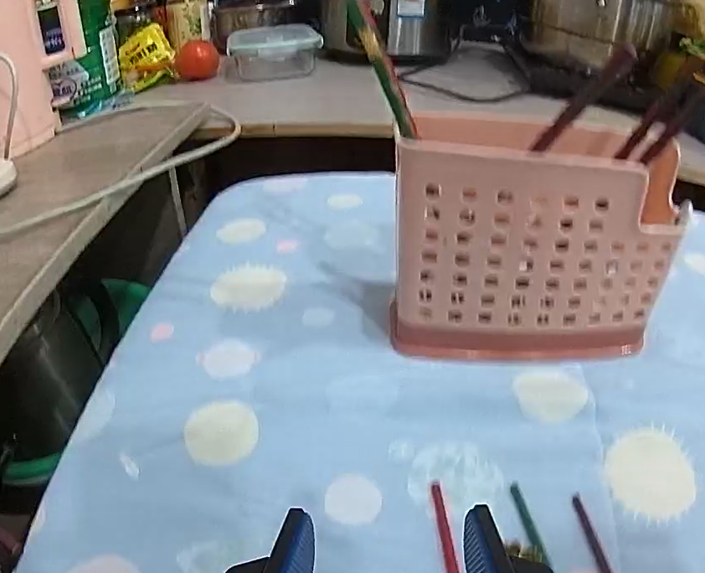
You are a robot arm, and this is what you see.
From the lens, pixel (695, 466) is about 10 inches away.
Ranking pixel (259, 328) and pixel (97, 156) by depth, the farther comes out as pixel (97, 156).
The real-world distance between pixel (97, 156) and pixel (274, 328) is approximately 12 inches.
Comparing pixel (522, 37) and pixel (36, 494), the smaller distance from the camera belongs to pixel (36, 494).
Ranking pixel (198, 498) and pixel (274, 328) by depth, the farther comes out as pixel (274, 328).
